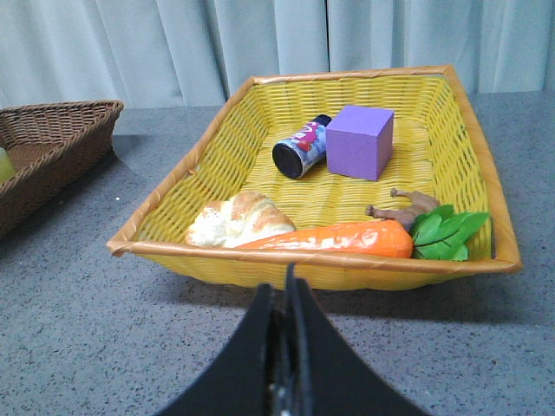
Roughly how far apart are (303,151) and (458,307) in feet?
0.763

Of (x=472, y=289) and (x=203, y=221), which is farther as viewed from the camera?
(x=203, y=221)

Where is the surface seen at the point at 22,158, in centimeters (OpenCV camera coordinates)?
(-38.0, -6.0, 65.1)

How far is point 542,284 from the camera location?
0.330 metres

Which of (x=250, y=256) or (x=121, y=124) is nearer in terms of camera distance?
(x=250, y=256)

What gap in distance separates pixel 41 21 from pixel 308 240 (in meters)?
0.755

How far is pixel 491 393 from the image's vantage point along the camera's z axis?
0.261 metres

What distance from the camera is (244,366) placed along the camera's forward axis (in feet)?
0.245

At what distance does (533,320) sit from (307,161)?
264 mm

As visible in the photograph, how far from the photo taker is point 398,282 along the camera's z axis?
30.1 centimetres

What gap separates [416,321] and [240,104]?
0.365 m

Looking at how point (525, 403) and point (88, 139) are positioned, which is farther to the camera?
point (88, 139)

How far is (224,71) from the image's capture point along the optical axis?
2.559 feet

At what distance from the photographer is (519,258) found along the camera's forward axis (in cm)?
26.8

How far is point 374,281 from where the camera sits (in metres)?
0.304

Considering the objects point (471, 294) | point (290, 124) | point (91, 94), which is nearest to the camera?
point (471, 294)

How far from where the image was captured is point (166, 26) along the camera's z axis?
0.731m

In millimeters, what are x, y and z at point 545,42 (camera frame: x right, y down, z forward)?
(399, -229, 634)

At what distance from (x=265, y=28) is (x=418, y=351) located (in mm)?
590

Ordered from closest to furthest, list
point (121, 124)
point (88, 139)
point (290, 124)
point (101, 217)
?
point (101, 217), point (88, 139), point (290, 124), point (121, 124)

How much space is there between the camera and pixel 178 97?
811mm

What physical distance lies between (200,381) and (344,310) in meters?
0.273

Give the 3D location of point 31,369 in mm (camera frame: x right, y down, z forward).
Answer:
(-178, 126, 316)
